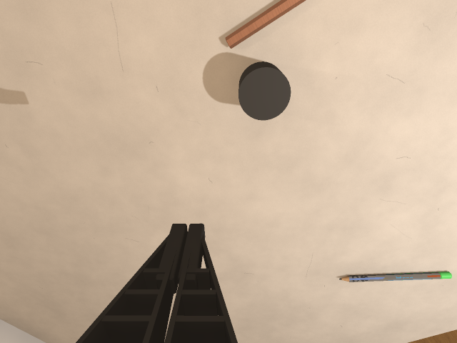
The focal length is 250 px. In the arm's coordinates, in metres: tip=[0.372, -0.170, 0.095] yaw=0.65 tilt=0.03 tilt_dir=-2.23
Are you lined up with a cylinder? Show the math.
Cylinder: at (263, 91)
Where the gripper would land: (217, 119)
Offset right in the image ≈ 0.039 m
Offset up in the image ≈ 0.033 m
Image right, in the arm's axes = (cos(yaw), sin(yaw)) = (cos(0.65), sin(0.65)) = (0.796, 0.605)
Image up, in the arm's axes = (-sin(yaw), cos(yaw)) = (-0.605, 0.796)
Move = offset right × image right + offset up × image up = 0.039 × (0.796, 0.605) + 0.033 × (-0.605, 0.796) = (0.011, 0.050) m
Goal = tip + move = (0.372, -0.170) + (0.011, 0.050) = (0.383, -0.120) m
Length of the move = √(0.011² + 0.050²) = 0.051 m
Lined up (within 0.02 m)? 0.051 ≥ 0.02, so no
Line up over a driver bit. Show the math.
Driver bit: at (261, 21)
Where the gripper would land: (217, 119)
Offset right in the image ≈ 0.037 m
Offset up in the image ≈ 0.077 m
Image right, in the arm's axes = (cos(yaw), sin(yaw)) = (cos(0.65), sin(0.65)) = (0.796, 0.605)
Image up, in the arm's axes = (-sin(yaw), cos(yaw)) = (-0.605, 0.796)
Move = offset right × image right + offset up × image up = 0.037 × (0.796, 0.605) + 0.077 × (-0.605, 0.796) = (-0.017, 0.084) m
Goal = tip + move = (0.372, -0.170) + (-0.017, 0.084) = (0.355, -0.086) m
Length of the move = √((-0.017)² + 0.084²) = 0.086 m
Lined up to begin with (within 0.02 m)? 0.086 ≥ 0.02, so no
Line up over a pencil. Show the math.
Pencil: at (398, 276)
Where the gripper would land: (217, 119)
Offset right in the image ≈ 0.224 m
Offset up in the image ≈ -0.207 m
Image right, in the arm's axes = (cos(yaw), sin(yaw)) = (cos(0.65), sin(0.65)) = (0.796, 0.605)
Image up, in the arm's axes = (-sin(yaw), cos(yaw)) = (-0.605, 0.796)
Move = offset right × image right + offset up × image up = 0.224 × (0.796, 0.605) + (-0.207) × (-0.605, 0.796) = (0.304, -0.029) m
Goal = tip + move = (0.372, -0.170) + (0.304, -0.029) = (0.676, -0.199) m
Length of the move = √(0.304² + (-0.029)²) = 0.305 m
Lined up to begin with (within 0.02 m)? 0.305 ≥ 0.02, so no
